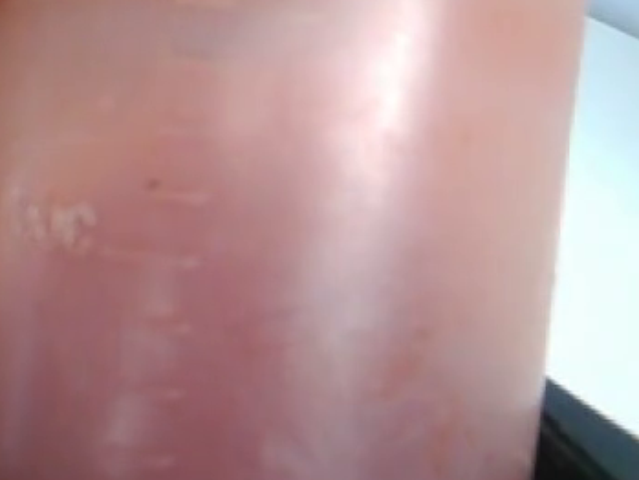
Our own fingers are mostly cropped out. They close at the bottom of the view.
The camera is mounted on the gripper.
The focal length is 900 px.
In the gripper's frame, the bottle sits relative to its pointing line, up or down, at 3.2 centimeters up.
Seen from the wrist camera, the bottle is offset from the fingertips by 0.1 centimeters to the right.
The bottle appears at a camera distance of 7.1 centimeters.
